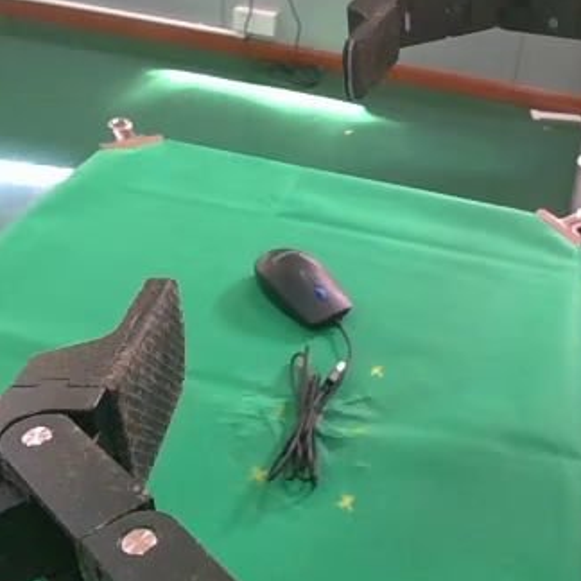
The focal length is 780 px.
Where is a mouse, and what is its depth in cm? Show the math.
Location: (298, 282)
Endpoints: (281, 307), (323, 265)
Apparent span = √((323 − 281)² + (307 − 265)²) = 59 px
True span ≈ 5.9 cm
Distance from the camera = focal length × true span / apparent span = 780 × 5.9 / 59 = 78.0 cm
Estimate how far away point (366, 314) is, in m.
0.747
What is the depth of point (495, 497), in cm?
57.9
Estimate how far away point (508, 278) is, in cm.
81.8
